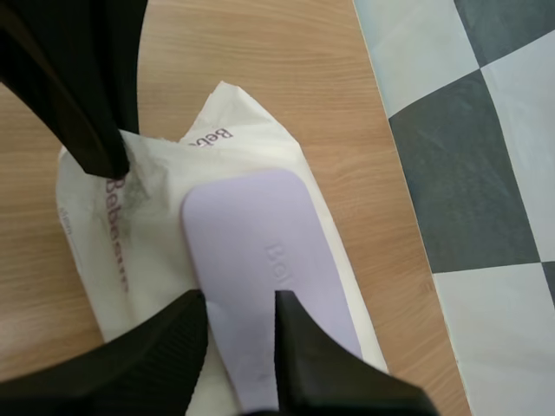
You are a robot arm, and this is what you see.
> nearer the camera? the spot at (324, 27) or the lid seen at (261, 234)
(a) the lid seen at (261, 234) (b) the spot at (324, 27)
a
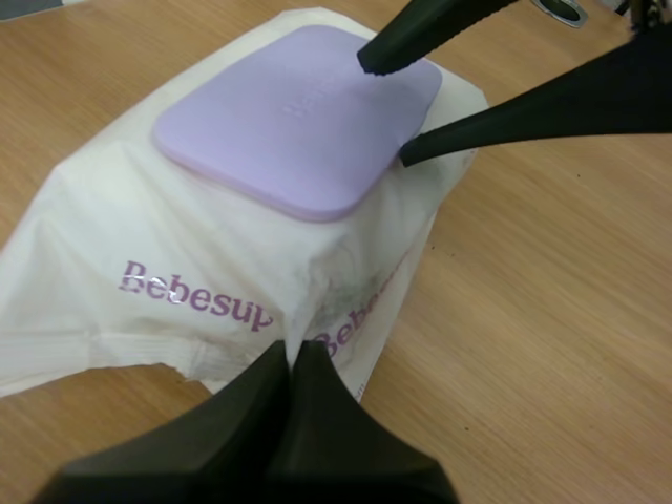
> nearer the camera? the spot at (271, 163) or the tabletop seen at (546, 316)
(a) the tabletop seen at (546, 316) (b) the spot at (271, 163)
b
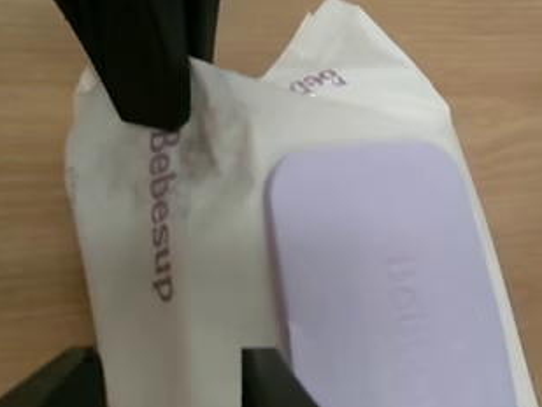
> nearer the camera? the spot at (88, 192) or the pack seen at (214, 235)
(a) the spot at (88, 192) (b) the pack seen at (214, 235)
b
